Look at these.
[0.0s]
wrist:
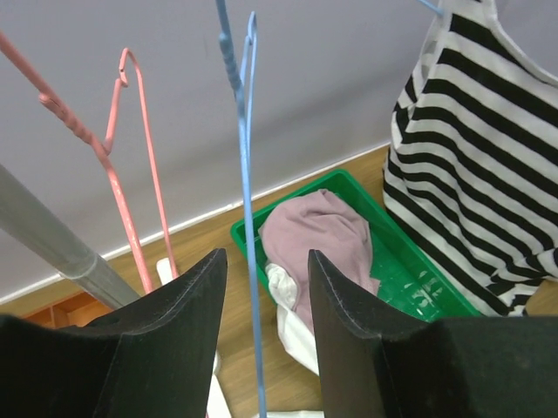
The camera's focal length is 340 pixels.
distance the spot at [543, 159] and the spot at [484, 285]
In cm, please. 22.6 centimeters
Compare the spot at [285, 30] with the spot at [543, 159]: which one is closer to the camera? The spot at [543, 159]
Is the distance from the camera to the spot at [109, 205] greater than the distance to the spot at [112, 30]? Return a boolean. True
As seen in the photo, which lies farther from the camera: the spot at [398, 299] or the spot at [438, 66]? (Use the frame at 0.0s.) The spot at [398, 299]
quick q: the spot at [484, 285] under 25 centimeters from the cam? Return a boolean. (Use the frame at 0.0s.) False
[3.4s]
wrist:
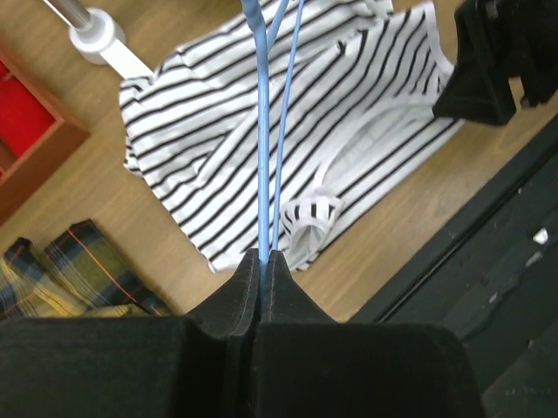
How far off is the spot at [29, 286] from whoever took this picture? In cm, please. 36.7 centimeters
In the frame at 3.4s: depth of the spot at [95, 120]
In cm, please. 42.6 centimeters
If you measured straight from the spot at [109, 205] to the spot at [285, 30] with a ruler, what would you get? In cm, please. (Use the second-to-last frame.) 37.7 centimeters
